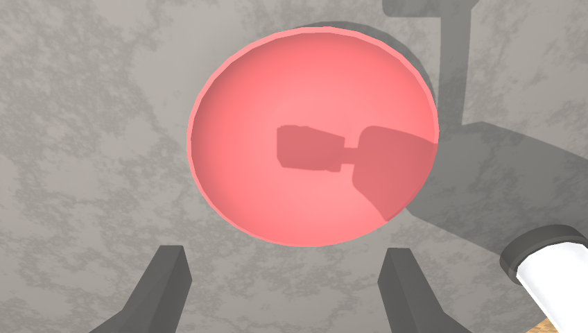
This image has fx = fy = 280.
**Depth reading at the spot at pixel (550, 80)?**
23.0 cm.

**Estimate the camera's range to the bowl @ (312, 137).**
24.8 cm.

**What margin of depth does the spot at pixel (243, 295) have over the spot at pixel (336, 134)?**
13.0 cm.

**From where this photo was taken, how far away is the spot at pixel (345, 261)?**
34.6 cm.

